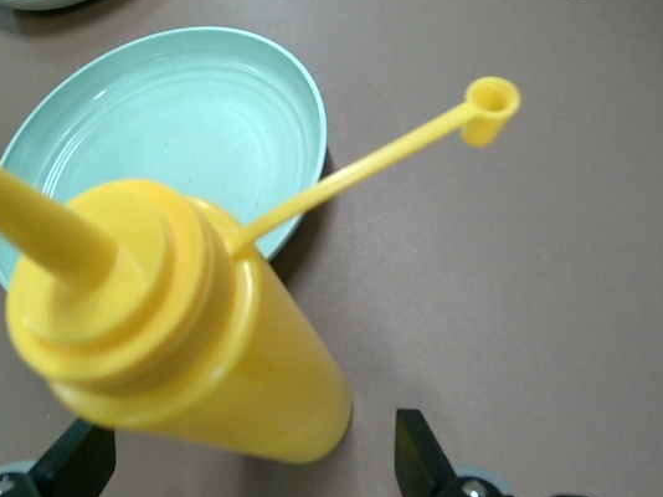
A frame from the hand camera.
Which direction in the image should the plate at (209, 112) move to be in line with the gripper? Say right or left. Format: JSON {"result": "right"}
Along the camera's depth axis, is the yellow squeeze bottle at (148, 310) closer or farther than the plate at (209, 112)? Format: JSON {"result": "closer"}
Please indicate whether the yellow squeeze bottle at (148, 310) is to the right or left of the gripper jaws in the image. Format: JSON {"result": "left"}
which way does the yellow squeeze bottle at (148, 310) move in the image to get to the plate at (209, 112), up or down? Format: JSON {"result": "up"}
